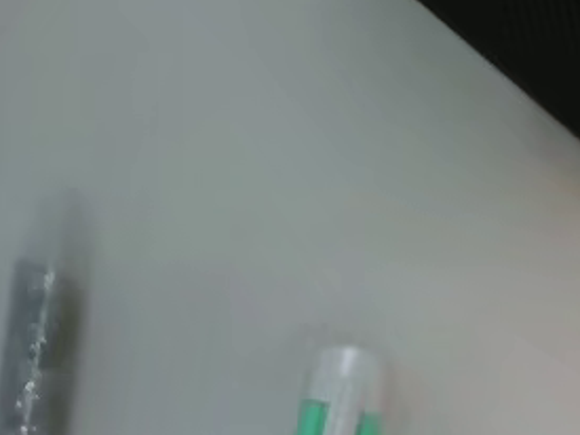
distance camera to point (433, 357) - 25.8cm
point (420, 174) distance to camera - 26.7cm
viewer distance to point (574, 184) - 26.7cm
